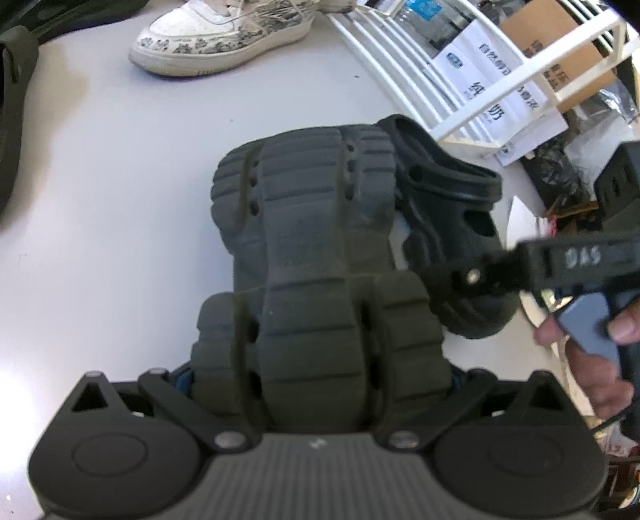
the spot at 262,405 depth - 8.6 cm.
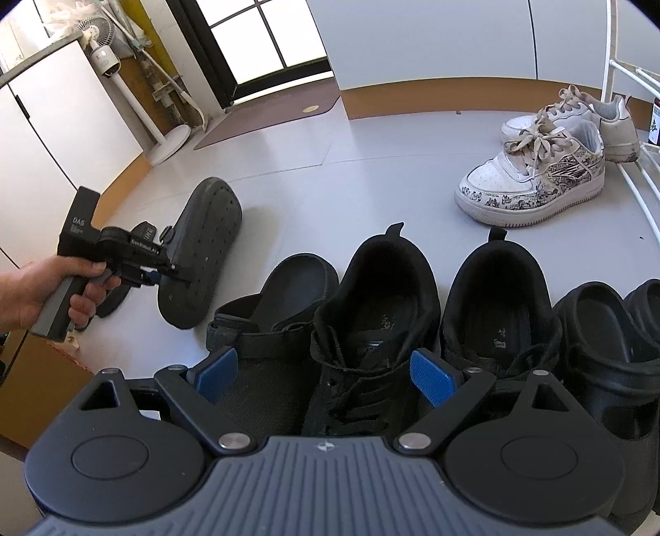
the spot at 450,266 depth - 34.6 cm.
